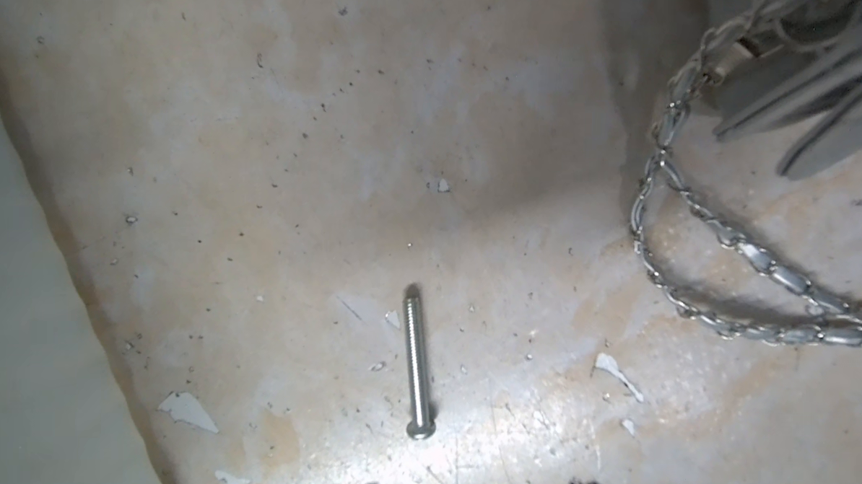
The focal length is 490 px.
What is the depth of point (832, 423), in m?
0.15
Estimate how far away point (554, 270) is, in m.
0.15
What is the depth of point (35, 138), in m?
0.15
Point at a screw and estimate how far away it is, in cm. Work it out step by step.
Pixel: (424, 424)
Endpoints: (415, 285), (421, 438)
Span in pixels = √((421 - 415)² + (438 - 285)²) = 153 px
Actual span ≈ 4.7 cm
Distance = focal length · actual span / span in pixels = 490 · 4.7 / 153 = 15.1 cm
